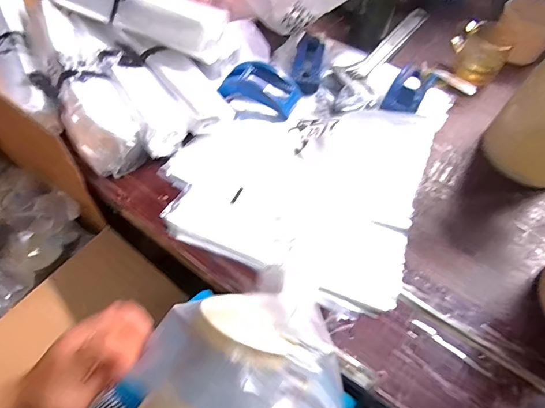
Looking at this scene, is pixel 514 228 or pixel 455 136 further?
pixel 455 136

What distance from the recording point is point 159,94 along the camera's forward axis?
615mm

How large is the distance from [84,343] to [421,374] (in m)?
0.36

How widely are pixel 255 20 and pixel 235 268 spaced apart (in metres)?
0.52

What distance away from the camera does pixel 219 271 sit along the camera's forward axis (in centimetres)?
50.9

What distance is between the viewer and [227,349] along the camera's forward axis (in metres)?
0.29

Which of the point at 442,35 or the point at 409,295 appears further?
the point at 442,35

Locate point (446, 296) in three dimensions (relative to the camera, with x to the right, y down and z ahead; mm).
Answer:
(221, 118, 514)

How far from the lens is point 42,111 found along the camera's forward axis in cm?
58.7

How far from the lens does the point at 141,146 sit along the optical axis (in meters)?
0.58

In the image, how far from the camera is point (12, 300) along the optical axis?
623 millimetres

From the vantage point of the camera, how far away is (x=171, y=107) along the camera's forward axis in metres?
0.60

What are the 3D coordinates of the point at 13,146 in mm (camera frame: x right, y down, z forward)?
(-512, -114, 801)

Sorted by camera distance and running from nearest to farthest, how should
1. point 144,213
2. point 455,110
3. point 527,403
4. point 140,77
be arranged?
point 527,403, point 144,213, point 140,77, point 455,110

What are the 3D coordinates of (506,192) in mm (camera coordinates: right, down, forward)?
(357, -17, 618)

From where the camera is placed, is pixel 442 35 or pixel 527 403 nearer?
pixel 527 403

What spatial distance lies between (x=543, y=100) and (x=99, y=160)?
24.53 inches

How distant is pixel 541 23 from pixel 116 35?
76.5 centimetres

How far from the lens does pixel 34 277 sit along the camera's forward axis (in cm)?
66.0

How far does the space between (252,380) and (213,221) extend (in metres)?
0.28

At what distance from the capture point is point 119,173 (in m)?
0.59

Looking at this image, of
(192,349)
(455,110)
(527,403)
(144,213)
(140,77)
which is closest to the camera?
(192,349)

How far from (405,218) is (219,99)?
13.71 inches
